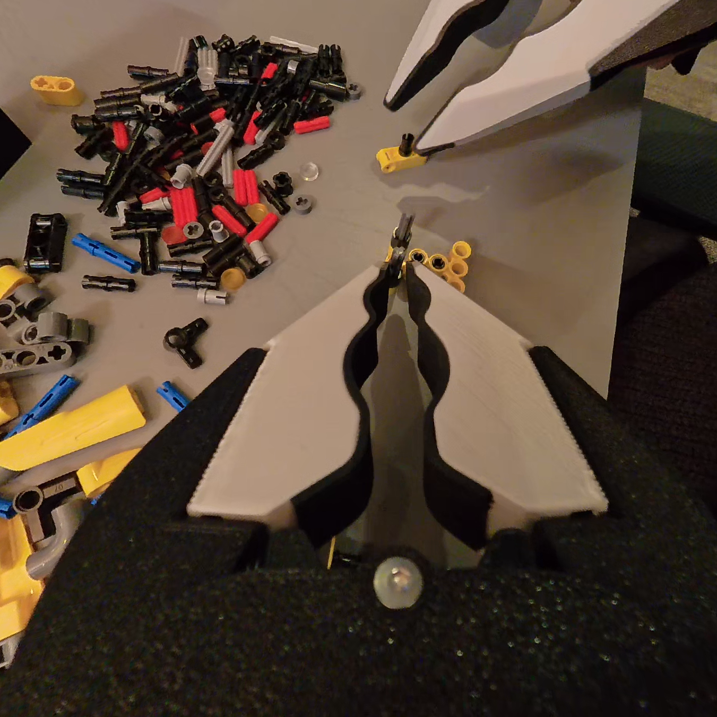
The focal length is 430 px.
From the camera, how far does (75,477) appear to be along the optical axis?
145 millimetres

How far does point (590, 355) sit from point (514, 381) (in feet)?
0.349

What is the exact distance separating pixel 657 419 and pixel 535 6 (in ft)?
0.592

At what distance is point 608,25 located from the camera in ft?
0.377

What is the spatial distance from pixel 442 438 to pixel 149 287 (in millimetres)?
135

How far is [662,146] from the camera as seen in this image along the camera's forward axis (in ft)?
0.875

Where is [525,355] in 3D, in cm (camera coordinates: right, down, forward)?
(3.7, -0.1, 9.1)

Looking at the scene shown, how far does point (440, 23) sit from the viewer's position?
13.8cm

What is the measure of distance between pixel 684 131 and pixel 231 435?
14.54 inches

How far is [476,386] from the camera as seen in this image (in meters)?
0.085

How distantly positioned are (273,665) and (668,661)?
4.2 centimetres

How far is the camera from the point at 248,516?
68 millimetres

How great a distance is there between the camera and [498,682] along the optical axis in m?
0.047

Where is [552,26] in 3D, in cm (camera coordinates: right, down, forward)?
(6.3, -10.9, 12.1)

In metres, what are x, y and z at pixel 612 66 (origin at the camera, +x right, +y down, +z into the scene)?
(0.080, -0.093, 0.117)

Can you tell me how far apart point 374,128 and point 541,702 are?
20.1cm

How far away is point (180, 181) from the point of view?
167mm

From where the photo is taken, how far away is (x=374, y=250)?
17.4cm
